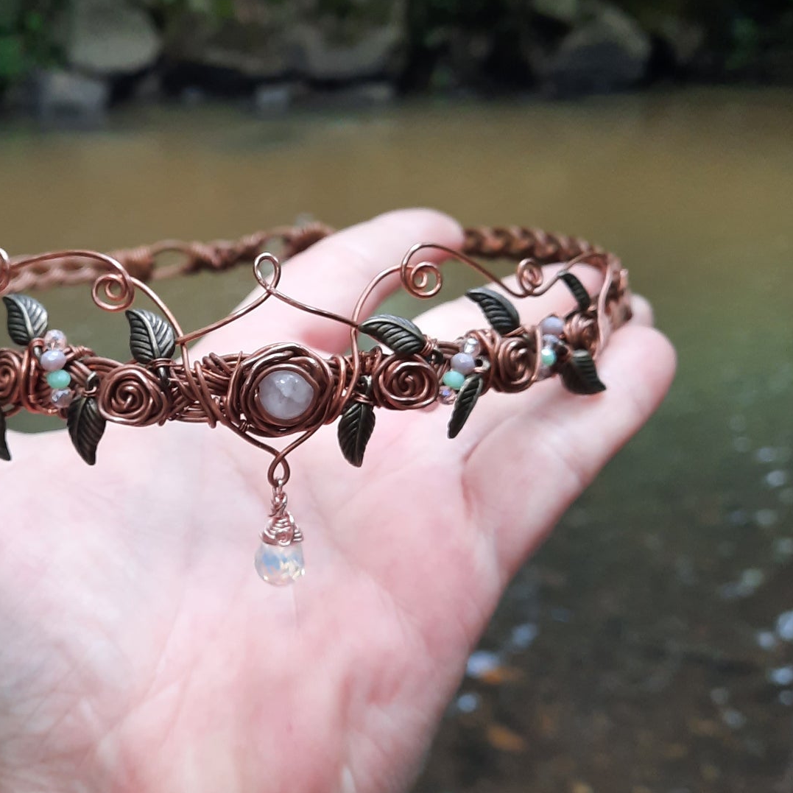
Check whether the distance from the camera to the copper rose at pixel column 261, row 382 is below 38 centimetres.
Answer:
yes
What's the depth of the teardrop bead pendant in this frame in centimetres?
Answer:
The teardrop bead pendant sits about 23.6 centimetres away.
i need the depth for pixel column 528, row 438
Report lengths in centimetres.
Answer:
Looks like 27.7 centimetres.
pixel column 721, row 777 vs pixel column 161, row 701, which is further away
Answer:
Looks like pixel column 721, row 777.
